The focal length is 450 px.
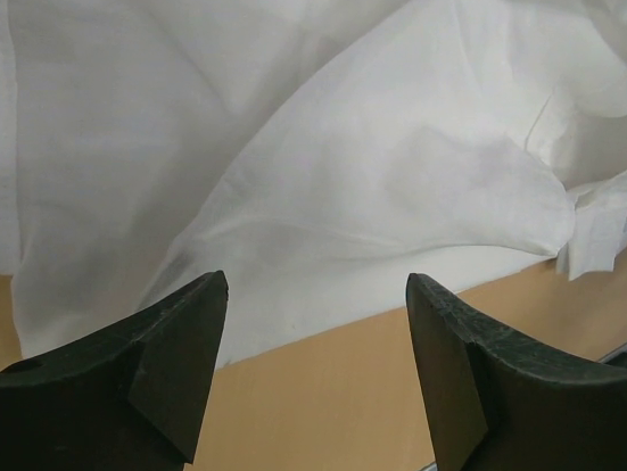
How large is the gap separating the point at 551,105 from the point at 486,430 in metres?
0.251

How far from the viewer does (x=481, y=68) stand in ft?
0.725

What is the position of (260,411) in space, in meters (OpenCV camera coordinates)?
(-0.028, 0.092, 0.234)

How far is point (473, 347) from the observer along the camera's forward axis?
83 millimetres

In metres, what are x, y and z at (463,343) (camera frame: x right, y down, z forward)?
(0.029, 0.021, 0.085)

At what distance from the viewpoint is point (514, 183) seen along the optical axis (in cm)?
23.1

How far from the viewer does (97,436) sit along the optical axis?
0.072 meters

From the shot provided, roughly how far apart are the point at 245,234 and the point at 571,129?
0.238 meters

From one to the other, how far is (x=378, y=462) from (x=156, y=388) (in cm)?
27.2

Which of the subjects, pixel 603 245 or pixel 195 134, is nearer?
pixel 195 134

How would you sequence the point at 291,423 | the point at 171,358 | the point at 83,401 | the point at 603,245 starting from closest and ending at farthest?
1. the point at 83,401
2. the point at 171,358
3. the point at 291,423
4. the point at 603,245

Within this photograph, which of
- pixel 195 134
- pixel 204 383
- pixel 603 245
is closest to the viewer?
pixel 204 383

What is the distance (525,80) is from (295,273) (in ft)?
0.556

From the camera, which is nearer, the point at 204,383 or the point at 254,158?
the point at 204,383

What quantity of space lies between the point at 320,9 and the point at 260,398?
0.602 ft

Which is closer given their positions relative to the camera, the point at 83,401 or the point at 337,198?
the point at 83,401

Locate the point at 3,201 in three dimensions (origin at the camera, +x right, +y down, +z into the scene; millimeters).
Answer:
(-94, -10, 139)

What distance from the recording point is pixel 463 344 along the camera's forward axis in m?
0.085

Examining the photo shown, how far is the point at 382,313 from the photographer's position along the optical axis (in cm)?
25.9

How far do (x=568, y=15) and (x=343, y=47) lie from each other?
0.477 ft

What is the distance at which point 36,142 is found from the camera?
0.138 meters

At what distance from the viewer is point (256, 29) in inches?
6.25

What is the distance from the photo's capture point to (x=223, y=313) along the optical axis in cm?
15.0
